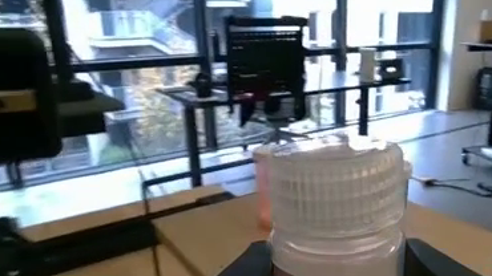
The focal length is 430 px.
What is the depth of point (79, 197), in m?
3.012
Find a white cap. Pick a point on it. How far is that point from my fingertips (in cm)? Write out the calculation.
Where the fingertips would meet: at (342, 259), depth ~ 10.9 cm
White cap: at (337, 173), depth ~ 8.8 cm
Ahead = object depth - fingertip depth = 8.8 - 10.9 = -2.1 cm
Right of the fingertips ~ -0.3 cm
Down from the fingertips ~ -2.1 cm
Straight-line distance = sqrt(ahead**2 + right**2 + down**2) = sqrt((-2.1)**2 + (-0.3)**2 + (-2.1)**2) = 3.0 cm
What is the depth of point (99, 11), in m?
3.145
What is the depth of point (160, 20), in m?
3.377
